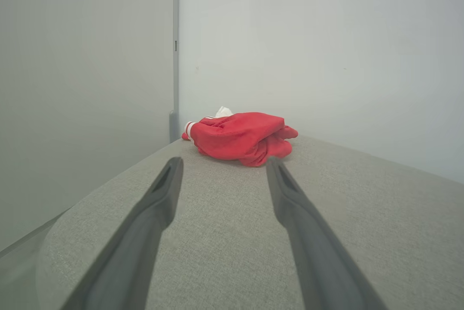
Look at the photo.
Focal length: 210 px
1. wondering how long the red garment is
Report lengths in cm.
19.4 centimetres.
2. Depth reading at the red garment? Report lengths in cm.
35.2 centimetres.
